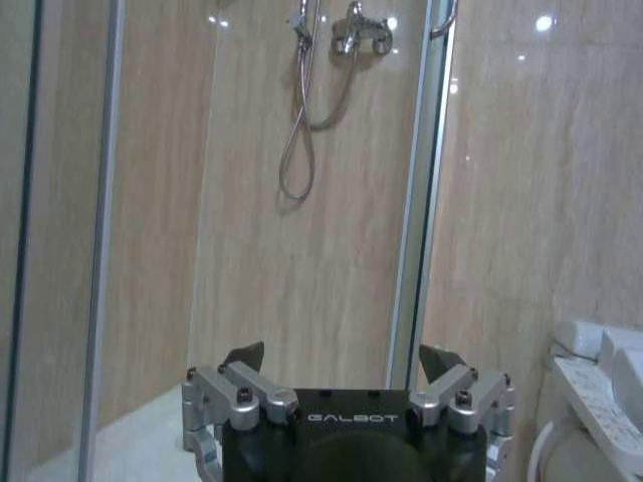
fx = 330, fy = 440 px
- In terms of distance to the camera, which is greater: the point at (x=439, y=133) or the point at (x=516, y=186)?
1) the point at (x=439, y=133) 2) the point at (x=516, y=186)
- 2) the point at (x=516, y=186)
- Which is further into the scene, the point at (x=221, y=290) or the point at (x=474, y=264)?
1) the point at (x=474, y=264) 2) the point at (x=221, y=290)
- 2) the point at (x=221, y=290)
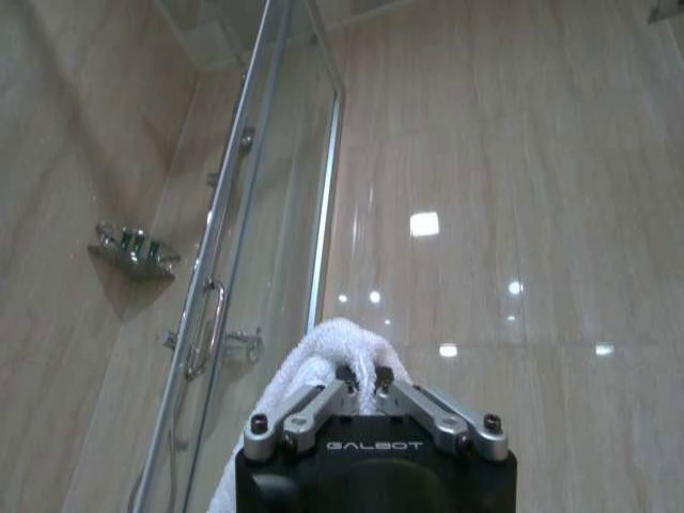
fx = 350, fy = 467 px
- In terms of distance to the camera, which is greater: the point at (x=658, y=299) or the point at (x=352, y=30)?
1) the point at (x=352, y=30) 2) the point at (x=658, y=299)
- 1) the point at (x=352, y=30)
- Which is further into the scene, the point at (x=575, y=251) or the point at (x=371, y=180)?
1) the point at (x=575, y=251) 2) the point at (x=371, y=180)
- 2) the point at (x=371, y=180)
